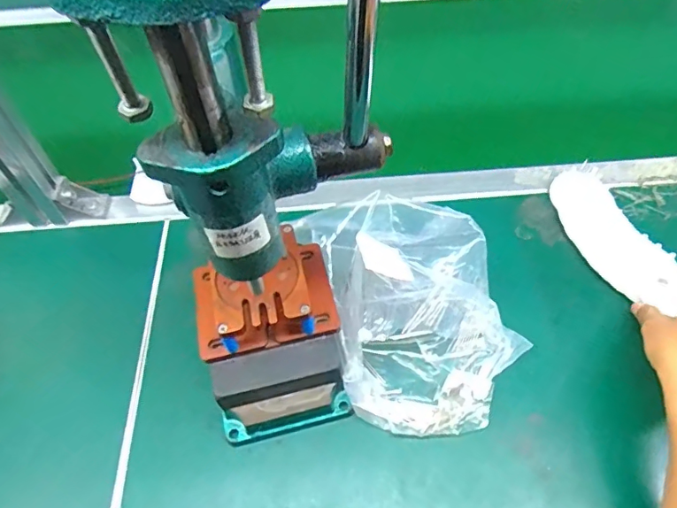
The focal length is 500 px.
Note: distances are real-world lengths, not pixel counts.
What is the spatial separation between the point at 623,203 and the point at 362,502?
16.40 inches

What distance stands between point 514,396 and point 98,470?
1.159 feet

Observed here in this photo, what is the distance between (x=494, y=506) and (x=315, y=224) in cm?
29.2

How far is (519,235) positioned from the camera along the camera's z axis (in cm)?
52.6

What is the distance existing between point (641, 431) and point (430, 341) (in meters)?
0.19

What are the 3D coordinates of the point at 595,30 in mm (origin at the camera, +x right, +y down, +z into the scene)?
(459, -400, 877)

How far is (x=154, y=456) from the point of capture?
1.389 feet

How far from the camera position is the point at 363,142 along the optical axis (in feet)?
0.94

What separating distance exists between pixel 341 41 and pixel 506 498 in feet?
2.18

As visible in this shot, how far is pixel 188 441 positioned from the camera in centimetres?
43.1

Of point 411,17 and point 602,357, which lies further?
point 411,17

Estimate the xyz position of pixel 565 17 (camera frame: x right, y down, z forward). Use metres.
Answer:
(0.394, -0.411, 0.854)

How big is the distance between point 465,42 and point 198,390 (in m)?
0.73

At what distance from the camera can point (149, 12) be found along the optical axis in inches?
6.89

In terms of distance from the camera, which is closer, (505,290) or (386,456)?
(386,456)

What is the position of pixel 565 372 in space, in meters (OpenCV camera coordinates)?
(0.204, 0.106, 0.442)

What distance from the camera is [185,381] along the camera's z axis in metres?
0.46

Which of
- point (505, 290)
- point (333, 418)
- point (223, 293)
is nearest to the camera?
point (223, 293)

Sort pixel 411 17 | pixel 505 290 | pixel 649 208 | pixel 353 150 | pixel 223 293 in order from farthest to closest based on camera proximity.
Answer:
1. pixel 411 17
2. pixel 649 208
3. pixel 505 290
4. pixel 223 293
5. pixel 353 150

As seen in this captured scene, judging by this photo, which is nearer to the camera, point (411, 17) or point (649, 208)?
point (649, 208)

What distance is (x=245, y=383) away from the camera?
0.39 metres

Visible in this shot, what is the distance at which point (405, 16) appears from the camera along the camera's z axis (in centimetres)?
80.5

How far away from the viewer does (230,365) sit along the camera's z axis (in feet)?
1.30
